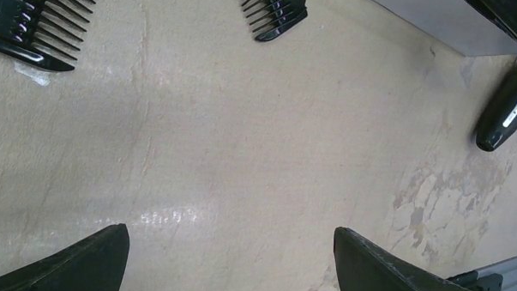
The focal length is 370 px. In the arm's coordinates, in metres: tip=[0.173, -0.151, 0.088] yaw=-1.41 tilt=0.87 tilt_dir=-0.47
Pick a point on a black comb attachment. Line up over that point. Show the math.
Black comb attachment: pixel (22, 3)
Spot straight below the gripper: (152, 194)
Offset right in the image ~ -0.060 m
Offset up in the image ~ 0.093 m
Image right, in the arm's axes = (cos(yaw), sin(yaw)) = (cos(-1.41), sin(-1.41)) = (0.160, -0.987)
Image up, in the arm's axes = (-sin(yaw), cos(yaw)) = (0.987, 0.160)
Move = offset right * image right + offset up * image up = -0.060 * (0.160, -0.987) + 0.093 * (0.987, 0.160) = (0.082, 0.074) m
Goal = tip + move = (0.173, -0.151) + (0.082, 0.074) = (0.255, -0.077) m
Length of the move = sqrt(0.082**2 + 0.074**2) = 0.110 m
Lined up already (within 0.02 m)? 0.110 >= 0.02, so no
